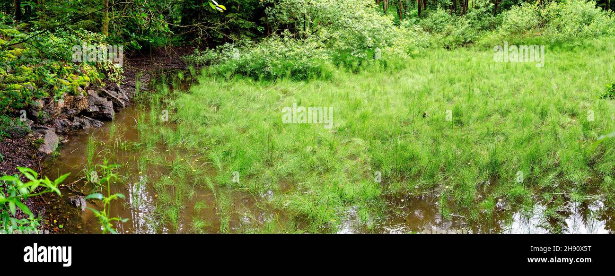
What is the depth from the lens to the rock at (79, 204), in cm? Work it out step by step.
Edges: (68, 197), (86, 207)
Physical span parallel to the image plane ≈ 25.3 cm
Apparent span = √((86 − 68)² + (207 − 197)²) = 21 px
Focal length ≈ 400 px
Depth = focal length × physical span ÷ apparent span = 400 × 25.3 ÷ 21 = 481.9 cm
